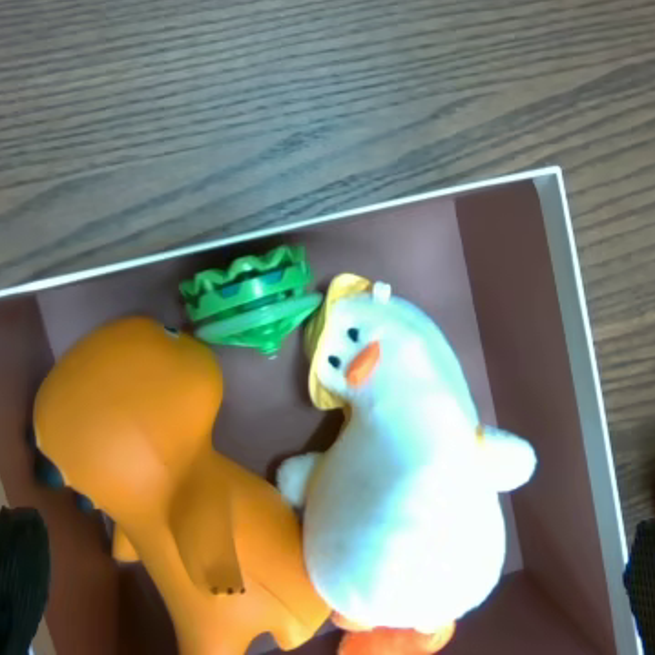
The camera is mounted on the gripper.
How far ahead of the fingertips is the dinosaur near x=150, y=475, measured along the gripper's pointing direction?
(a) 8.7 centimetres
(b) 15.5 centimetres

a

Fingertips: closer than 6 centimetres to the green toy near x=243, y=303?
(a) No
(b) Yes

a

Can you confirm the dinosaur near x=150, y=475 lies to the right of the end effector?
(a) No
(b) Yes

a

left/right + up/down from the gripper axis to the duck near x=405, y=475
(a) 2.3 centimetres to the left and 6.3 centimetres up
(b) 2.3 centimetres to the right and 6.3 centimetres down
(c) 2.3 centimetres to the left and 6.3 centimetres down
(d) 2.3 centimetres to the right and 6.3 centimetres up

b

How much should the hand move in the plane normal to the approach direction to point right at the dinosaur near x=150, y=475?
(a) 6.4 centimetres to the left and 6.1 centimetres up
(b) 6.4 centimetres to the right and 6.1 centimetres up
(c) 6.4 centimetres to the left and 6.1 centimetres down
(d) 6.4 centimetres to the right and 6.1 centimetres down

c

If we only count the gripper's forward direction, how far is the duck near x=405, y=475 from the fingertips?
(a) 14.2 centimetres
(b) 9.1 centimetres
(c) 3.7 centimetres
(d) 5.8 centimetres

b

